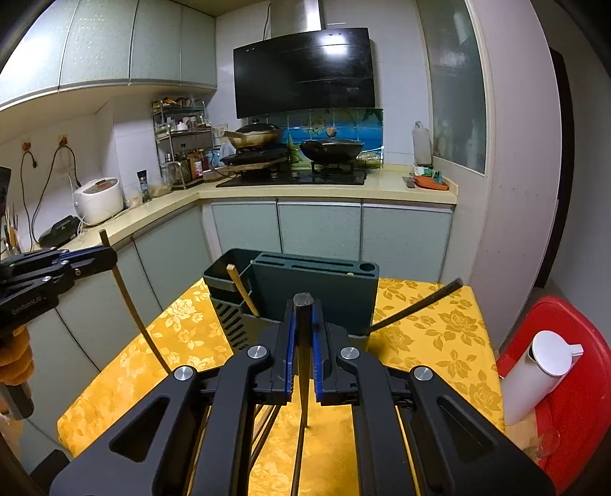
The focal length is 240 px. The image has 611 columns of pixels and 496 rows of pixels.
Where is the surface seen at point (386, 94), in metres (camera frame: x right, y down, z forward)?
(0.482, -0.910, 1.084)

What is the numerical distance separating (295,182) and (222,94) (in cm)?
101.3

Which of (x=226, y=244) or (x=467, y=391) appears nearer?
(x=467, y=391)

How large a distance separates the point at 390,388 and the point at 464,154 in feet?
3.077

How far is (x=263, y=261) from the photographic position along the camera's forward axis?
0.964ft

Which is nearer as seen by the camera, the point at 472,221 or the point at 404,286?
the point at 404,286

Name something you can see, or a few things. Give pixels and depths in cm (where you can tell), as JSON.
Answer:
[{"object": "white rice cooker", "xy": [98, 200]}, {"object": "cream L-shaped counter", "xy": [172, 201], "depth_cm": 95.8}, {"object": "wok", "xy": [332, 149], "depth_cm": 97.5}, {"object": "gas hob", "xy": [293, 178], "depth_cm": 110.8}, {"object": "black range hood", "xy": [303, 72], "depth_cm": 104.3}, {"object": "lidded pan", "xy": [253, 136], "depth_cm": 106.8}]

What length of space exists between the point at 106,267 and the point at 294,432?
0.273m

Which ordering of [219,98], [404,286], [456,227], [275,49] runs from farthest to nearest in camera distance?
[219,98]
[275,49]
[456,227]
[404,286]

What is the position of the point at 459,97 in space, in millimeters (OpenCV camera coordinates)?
(595, -583, 599)

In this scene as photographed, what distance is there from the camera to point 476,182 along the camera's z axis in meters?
0.570

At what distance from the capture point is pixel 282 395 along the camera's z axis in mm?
65

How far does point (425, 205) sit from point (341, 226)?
0.356 meters

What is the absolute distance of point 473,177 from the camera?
0.589 meters

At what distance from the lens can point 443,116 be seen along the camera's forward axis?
86.4cm

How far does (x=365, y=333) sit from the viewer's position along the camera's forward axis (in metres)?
0.237

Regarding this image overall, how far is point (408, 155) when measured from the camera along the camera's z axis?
1222 mm

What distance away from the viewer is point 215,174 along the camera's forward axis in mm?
1318
